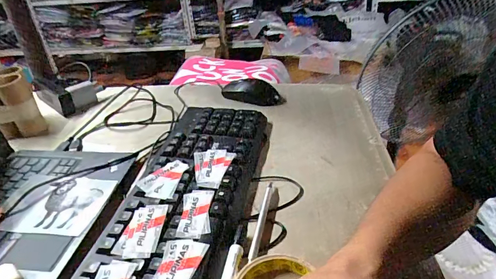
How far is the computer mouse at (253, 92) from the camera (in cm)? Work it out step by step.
Opposite edges: (221, 89), (286, 101)
Physical span across the line of sight ≈ 12.5 cm
Apparent span = √((286 − 221)² + (101 − 89)²) = 66 px
Focal length ≈ 350 px
Depth = focal length × physical span ÷ apparent span = 350 × 12.5 ÷ 66 = 66.3 cm
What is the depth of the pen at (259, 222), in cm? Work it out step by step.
Opposite edges: (270, 182), (250, 261)
Physical span across the line of sight ≈ 9.8 cm
Apparent span = √((270 − 250)² + (261 − 182)²) = 81 px
Depth = focal length × physical span ÷ apparent span = 350 × 9.8 ÷ 81 = 42.3 cm
